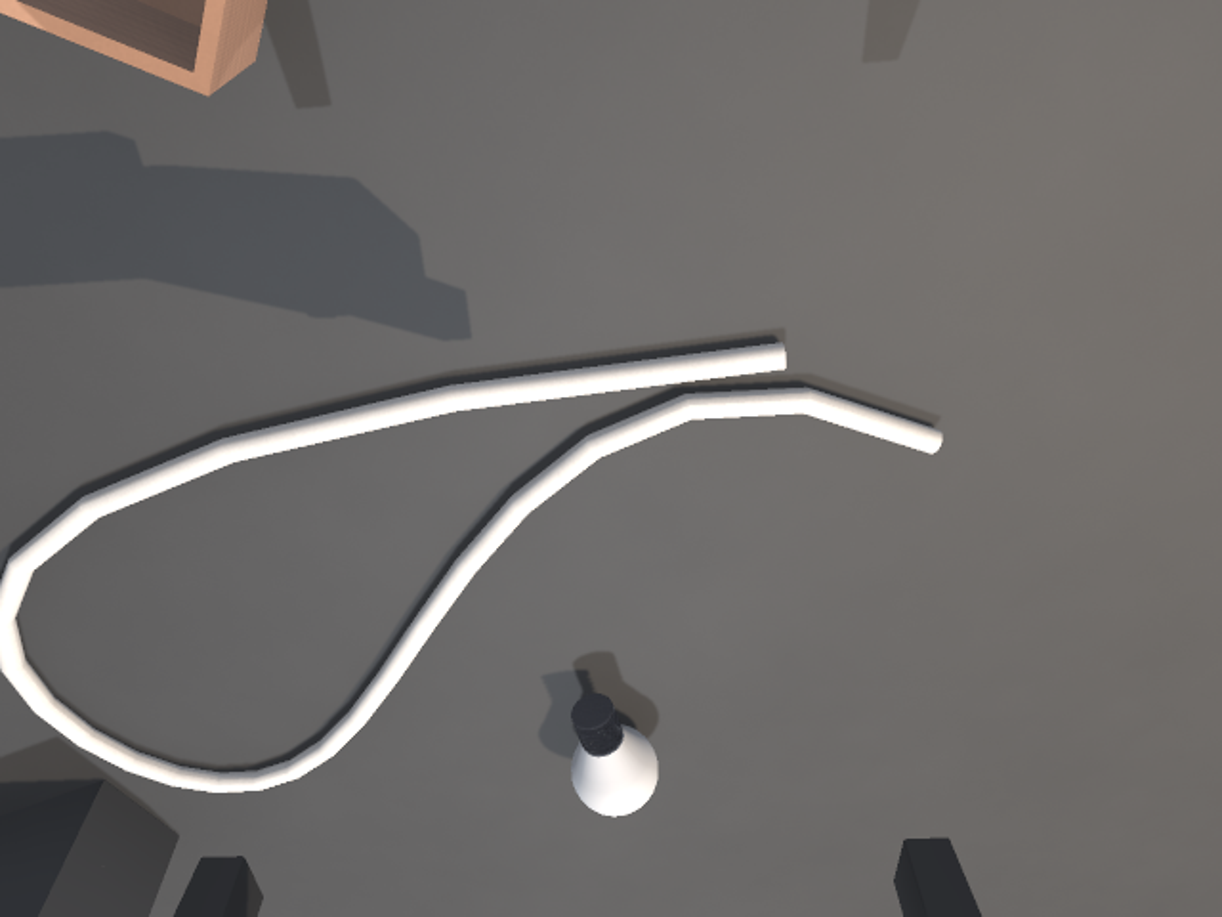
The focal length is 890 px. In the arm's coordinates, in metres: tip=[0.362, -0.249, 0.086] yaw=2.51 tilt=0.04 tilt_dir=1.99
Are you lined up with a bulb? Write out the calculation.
Bulb: at (610, 759)
Where the gripper would land: (570, 413)
Offset right in the picture ≈ 0.005 m
Offset up in the picture ≈ -0.113 m
Picture right, in the arm's axes = (cos(yaw), sin(yaw)) = (cos(2.51), sin(2.51)) = (-0.807, 0.590)
Picture up, in the arm's axes = (-sin(yaw), cos(yaw)) = (-0.590, -0.807)
Move = offset right * picture right + offset up * picture up = 0.005 * (-0.807, 0.590) + (-0.113) * (-0.590, -0.807) = (0.063, 0.094) m
Goal = tip + move = (0.362, -0.249) + (0.063, 0.094) = (0.425, -0.155) m
Distance to move = sqrt(0.063^2 + 0.094^2) = 0.113 m
Lined up (within 0.02 m)? 0.113 >= 0.02, so no
